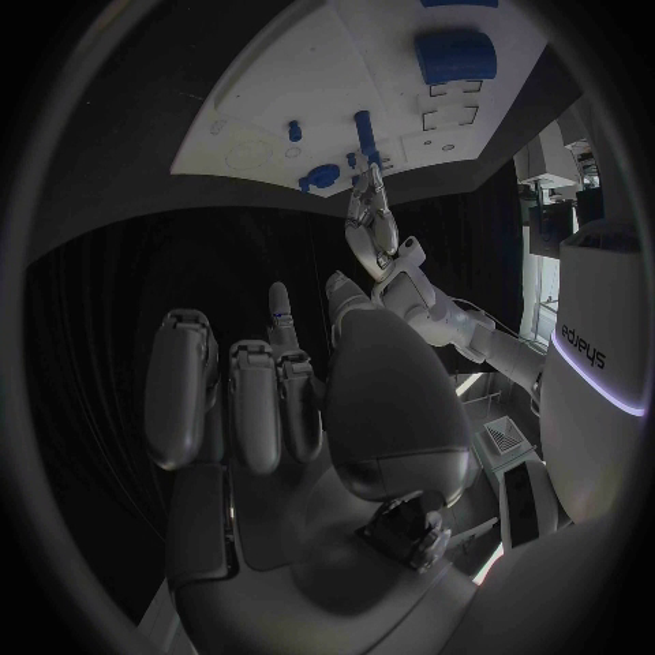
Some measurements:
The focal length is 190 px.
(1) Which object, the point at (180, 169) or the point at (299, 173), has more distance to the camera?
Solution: point at (299, 173)
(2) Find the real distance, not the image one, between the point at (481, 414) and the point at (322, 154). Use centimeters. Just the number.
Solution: 312.6
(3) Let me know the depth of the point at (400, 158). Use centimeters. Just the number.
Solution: 27.3
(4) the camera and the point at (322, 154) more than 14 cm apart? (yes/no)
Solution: yes
